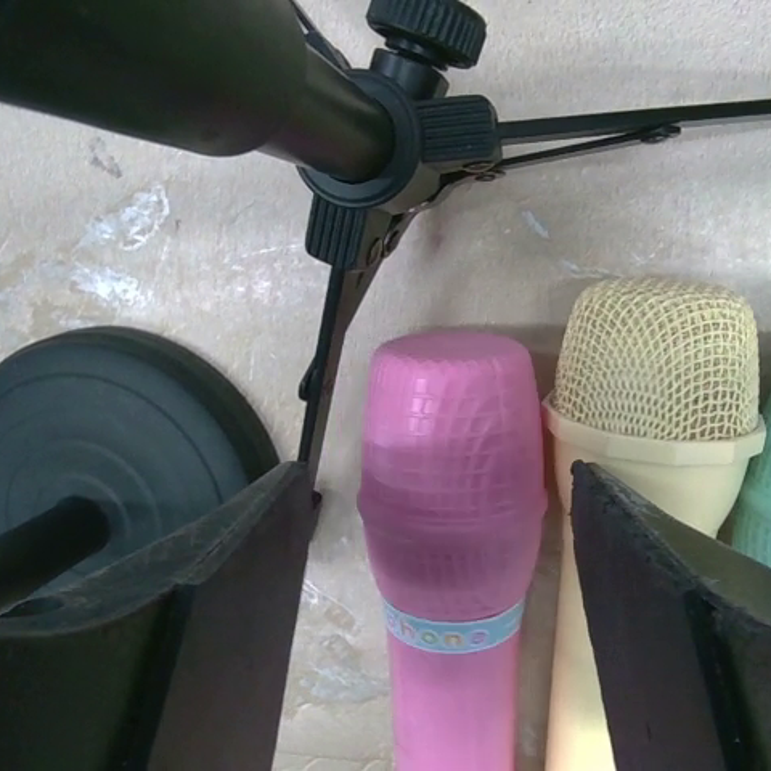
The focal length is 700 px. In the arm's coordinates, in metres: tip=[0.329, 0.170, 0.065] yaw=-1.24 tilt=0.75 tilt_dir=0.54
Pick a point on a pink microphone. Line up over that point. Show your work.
Pink microphone: at (452, 402)
Going straight down, the gripper lands at: (442, 511)
Offset right in the picture: about 0.002 m
Offset up in the picture: about 0.024 m
Picture right, in the arm's axes = (cos(yaw), sin(yaw)) = (cos(-1.24), sin(-1.24)) = (0.325, -0.946)
Picture up, in the arm's axes = (-sin(yaw), cos(yaw)) = (0.946, 0.325)
Move = offset right * picture right + offset up * picture up = 0.002 * (0.325, -0.946) + 0.024 * (0.946, 0.325) = (0.023, 0.006) m
New position = tip + move = (0.329, 0.170) + (0.023, 0.006) = (0.352, 0.176) m
Length of the move = sqrt(0.023^2 + 0.006^2) = 0.024 m
Lined up before the move (within 0.02 m)? 0.024 >= 0.02, so no
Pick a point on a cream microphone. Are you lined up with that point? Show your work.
Cream microphone: at (654, 386)
Going straight down, the gripper lands at: (442, 511)
Offset right in the picture: about 0.045 m
Offset up in the picture: about 0.028 m
Picture right, in the arm's axes = (cos(yaw), sin(yaw)) = (cos(-1.24), sin(-1.24)) = (0.325, -0.946)
Picture up, in the arm's axes = (-sin(yaw), cos(yaw)) = (0.946, 0.325)
Move = offset right * picture right + offset up * picture up = 0.045 * (0.325, -0.946) + 0.028 * (0.946, 0.325) = (0.041, -0.033) m
New position = tip + move = (0.329, 0.170) + (0.041, -0.033) = (0.370, 0.137) m
Length of the move = sqrt(0.041^2 + (-0.033)^2) = 0.053 m
Lined up (within 0.02 m)? 0.053 >= 0.02, so no
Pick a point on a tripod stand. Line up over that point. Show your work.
Tripod stand: at (370, 161)
Going straight down, the gripper lands at: (442, 511)
Offset right in the picture: about -0.003 m
Offset up in the picture: about 0.065 m
Picture right, in the arm's axes = (cos(yaw), sin(yaw)) = (cos(-1.24), sin(-1.24)) = (0.325, -0.946)
Picture up, in the arm's axes = (-sin(yaw), cos(yaw)) = (0.946, 0.325)
Move = offset right * picture right + offset up * picture up = -0.003 * (0.325, -0.946) + 0.065 * (0.946, 0.325) = (0.061, 0.024) m
New position = tip + move = (0.329, 0.170) + (0.061, 0.024) = (0.390, 0.194) m
Length of the move = sqrt(0.061^2 + 0.024^2) = 0.066 m
Lined up before the move (within 0.02 m)? 0.066 >= 0.02, so no
